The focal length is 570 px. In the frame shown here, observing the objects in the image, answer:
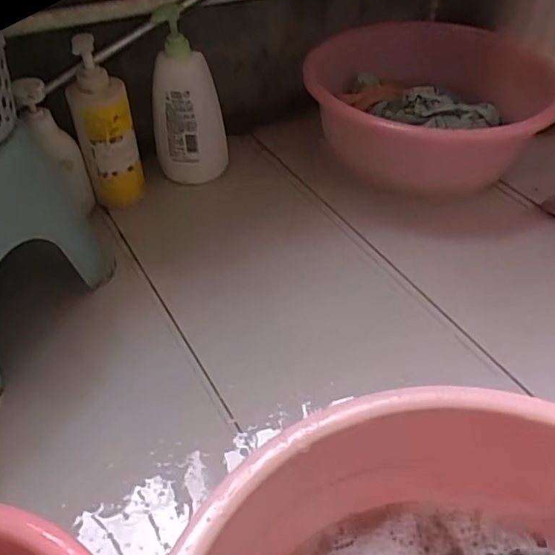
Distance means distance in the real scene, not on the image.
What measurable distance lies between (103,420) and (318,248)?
400 mm

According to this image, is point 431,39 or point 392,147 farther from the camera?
point 431,39

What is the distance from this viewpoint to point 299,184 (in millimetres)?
911

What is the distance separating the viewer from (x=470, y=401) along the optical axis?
1.395ft

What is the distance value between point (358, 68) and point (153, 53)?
0.35 m

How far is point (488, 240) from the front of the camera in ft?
2.70

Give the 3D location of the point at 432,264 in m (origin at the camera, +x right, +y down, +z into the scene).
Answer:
(0.212, -0.017, 0.776)

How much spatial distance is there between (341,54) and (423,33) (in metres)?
0.14

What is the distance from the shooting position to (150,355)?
0.75m

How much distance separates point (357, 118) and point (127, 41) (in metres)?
0.33

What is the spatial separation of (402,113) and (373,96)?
69mm

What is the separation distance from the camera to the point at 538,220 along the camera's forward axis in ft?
2.75

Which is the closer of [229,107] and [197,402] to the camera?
[197,402]

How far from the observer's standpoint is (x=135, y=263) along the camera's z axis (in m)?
0.78

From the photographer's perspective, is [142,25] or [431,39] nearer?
[142,25]

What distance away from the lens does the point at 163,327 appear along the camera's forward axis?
75.4 cm

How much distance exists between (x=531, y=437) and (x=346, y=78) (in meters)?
0.72

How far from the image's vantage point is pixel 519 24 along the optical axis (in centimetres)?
89.0

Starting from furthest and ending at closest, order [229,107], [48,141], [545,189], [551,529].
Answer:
[229,107] → [545,189] → [48,141] → [551,529]

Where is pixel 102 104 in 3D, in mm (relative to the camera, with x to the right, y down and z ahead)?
(-232, -228, 747)

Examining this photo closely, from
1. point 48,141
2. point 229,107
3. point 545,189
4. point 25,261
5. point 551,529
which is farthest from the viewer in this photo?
point 229,107

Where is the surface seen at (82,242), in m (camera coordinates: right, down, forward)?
(-0.246, -0.044, 0.712)

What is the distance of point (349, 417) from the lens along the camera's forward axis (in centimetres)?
41.6
